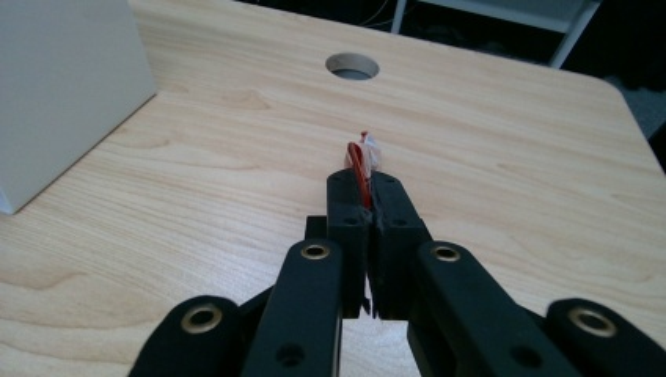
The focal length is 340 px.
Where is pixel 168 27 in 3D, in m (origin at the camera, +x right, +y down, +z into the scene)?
(-0.160, -0.159, 0.333)

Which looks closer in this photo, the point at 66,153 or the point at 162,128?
the point at 66,153

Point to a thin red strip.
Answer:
[360, 161]

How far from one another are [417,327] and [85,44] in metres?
0.228

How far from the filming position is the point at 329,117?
0.261 meters

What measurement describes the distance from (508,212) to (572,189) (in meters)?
0.060

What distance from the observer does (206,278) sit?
16.6 centimetres

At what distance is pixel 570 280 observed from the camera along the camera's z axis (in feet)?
0.606

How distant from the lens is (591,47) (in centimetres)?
166.9

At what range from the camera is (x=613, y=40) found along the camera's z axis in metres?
1.612

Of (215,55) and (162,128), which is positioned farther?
(215,55)

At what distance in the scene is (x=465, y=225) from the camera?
0.203 m

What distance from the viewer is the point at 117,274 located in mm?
164

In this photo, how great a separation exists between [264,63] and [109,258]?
0.678 feet

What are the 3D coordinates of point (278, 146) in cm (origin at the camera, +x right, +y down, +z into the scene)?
(-3.6, -2.9, 23.3)

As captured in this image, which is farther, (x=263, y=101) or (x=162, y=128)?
(x=263, y=101)

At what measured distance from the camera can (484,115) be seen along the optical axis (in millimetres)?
281

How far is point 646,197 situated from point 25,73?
0.380 m
